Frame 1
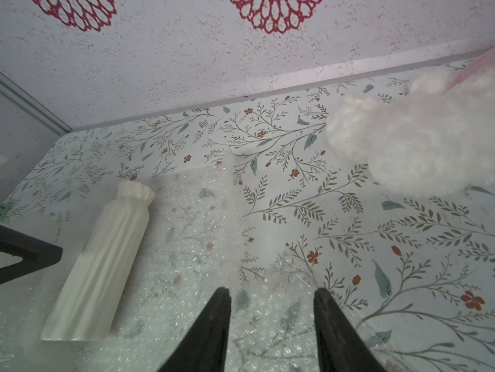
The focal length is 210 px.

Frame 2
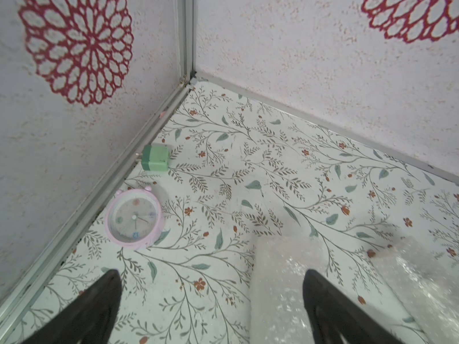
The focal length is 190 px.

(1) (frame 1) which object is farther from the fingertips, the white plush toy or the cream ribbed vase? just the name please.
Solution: The cream ribbed vase
